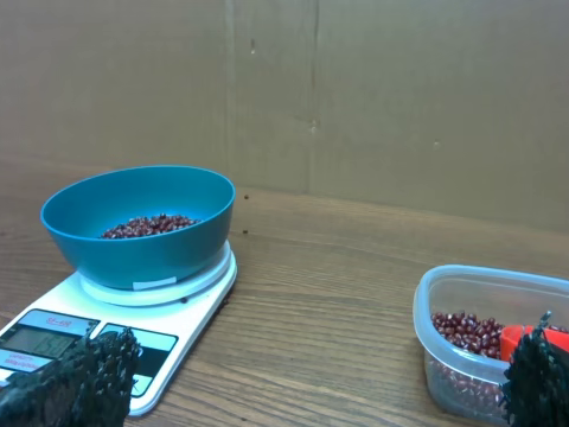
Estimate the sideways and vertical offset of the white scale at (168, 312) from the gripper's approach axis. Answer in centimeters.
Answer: left by 14.1cm, down by 14.9cm
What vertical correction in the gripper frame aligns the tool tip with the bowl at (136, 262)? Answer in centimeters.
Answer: down by 9.3cm
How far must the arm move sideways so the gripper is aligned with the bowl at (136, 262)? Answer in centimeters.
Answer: left by 15.4cm
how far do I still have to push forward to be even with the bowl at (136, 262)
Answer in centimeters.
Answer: 18.9cm
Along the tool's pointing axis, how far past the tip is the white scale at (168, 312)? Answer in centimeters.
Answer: 19.7cm
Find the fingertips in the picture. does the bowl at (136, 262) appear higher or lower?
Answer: higher
